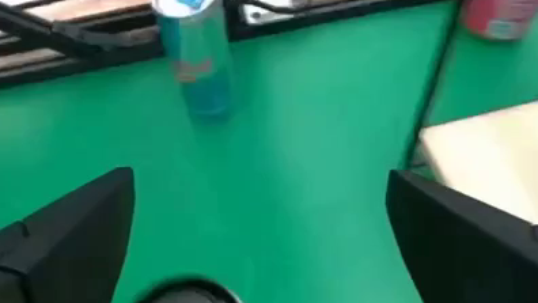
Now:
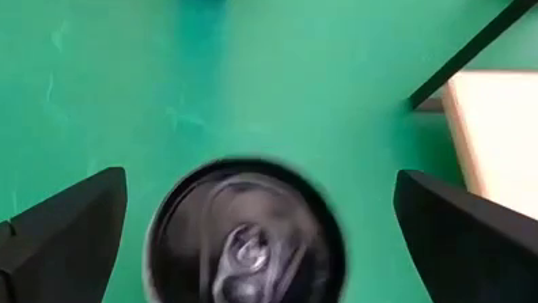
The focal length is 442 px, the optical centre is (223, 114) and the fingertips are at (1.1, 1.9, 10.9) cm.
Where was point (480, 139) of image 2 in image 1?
[458, 183]
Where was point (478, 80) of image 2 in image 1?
[447, 132]
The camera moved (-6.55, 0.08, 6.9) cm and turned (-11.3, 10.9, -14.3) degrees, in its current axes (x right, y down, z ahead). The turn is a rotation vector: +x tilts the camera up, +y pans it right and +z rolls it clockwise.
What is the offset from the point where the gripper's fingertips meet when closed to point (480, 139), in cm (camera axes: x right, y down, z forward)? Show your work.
Match in image 1: (458, 183)
Lens distortion: small
Without the rotation = (458, 183) rotated by (11.3, -10.9, 14.3) degrees = (345, 135)
Disparity in x = 345 - 480 = -135 px
Pixels from centre = 345 - 223 = 122 px
Depth = (focal length * move right - pixels from centre * move ahead) / disparity = (442 * (-6.55) - 122 * 6.9) / (-135) = (-2895.1 - 841.8) / (-135) = -3736.9 / (-135) = 27.7 cm
Right of the camera ≈ 16.3 cm
Down from the camera ≈ 1.6 cm
From the fingertips = (right, down, depth) - fingertips = (16.3, 1.6, 27.7) - (1.1, 1.9, 10.9) = (15.2, -0.3, 16.8) cm
Between the fingers? no
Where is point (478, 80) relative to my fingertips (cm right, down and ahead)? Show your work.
Match in image 1: (447, 132)
Lens distortion: small
Without the rotation = (447, 132) rotated by (11.3, -10.9, 14.3) degrees = (350, 88)
Disparity in x = 350 - 478 = -128 px
Pixels from centre = 350 - 223 = 127 px
Depth = (focal length * move right - pixels from centre * move ahead) / disparity = (442 * (-6.55) - 127 * 6.9) / (-128) = (-2895.1 - 876.3) / (-128) = -3771.4 / (-128) = 29.5 cm
Right of the camera ≈ 17.2 cm
Down from the camera ≈ -2.3 cm
From the fingertips = (right, down, depth) - fingertips = (17.2, -2.3, 29.5) - (1.1, 1.9, 10.9) = (16.1, -4.2, 18.6) cm
Between the fingers? no
